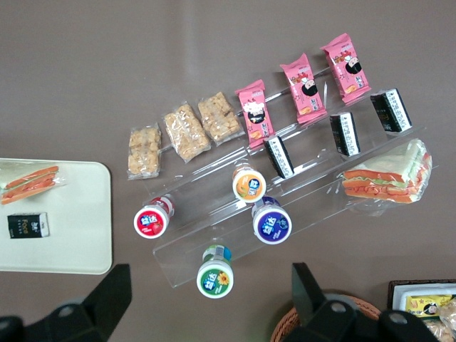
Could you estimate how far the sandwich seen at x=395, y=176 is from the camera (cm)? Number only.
37.2
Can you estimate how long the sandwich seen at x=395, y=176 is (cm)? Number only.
12.6
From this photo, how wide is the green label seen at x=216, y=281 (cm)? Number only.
4.0
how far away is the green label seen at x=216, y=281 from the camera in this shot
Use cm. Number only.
40.8
